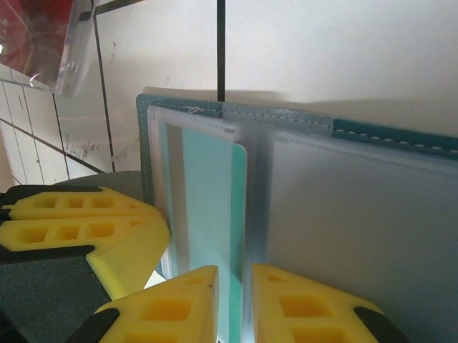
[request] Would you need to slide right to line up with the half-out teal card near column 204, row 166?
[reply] no
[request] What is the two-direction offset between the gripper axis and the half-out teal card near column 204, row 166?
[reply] left 1.1 cm, then up 2.9 cm
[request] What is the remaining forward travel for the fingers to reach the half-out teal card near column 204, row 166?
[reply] approximately 2.5 cm
